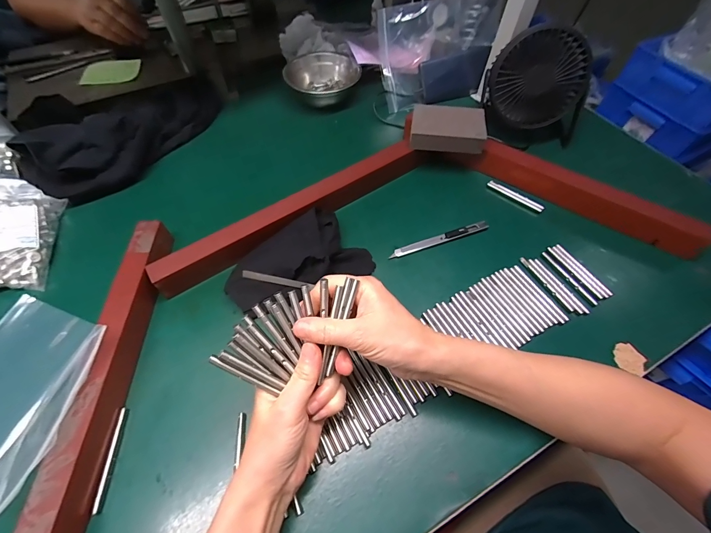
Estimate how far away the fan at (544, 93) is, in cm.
47.2
